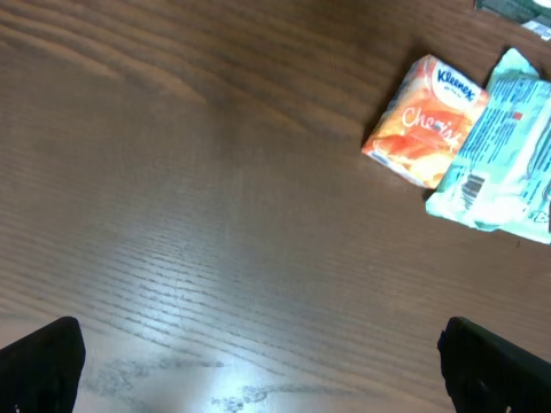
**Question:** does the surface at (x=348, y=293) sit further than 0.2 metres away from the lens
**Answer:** yes

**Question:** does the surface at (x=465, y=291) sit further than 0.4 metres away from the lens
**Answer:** no

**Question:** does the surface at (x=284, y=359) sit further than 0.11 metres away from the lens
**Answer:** yes

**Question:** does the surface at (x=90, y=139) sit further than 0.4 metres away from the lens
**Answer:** no

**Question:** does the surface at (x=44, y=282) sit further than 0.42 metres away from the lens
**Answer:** no

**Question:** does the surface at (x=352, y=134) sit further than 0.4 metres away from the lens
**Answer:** no

